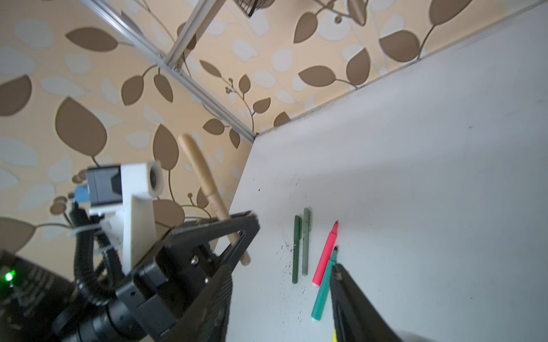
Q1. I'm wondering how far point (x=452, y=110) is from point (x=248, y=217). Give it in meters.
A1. 0.416

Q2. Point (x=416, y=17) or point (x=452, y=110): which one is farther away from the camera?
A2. point (x=416, y=17)

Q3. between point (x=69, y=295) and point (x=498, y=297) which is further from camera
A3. point (x=498, y=297)

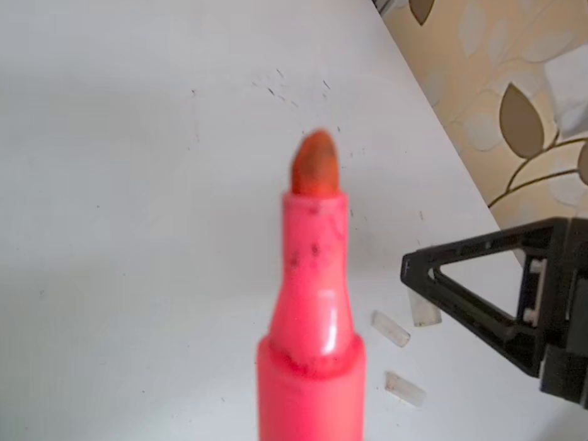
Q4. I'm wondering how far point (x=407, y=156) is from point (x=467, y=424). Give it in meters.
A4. 0.316

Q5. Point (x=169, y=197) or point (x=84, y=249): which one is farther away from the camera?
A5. point (x=169, y=197)

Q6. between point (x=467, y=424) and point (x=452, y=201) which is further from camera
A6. point (x=452, y=201)

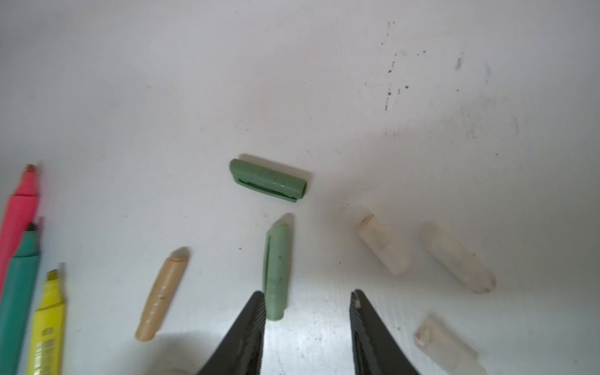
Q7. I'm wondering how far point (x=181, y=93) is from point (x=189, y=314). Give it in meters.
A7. 0.164

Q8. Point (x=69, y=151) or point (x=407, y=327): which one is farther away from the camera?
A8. point (x=69, y=151)

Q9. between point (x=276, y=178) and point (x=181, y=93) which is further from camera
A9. point (x=181, y=93)

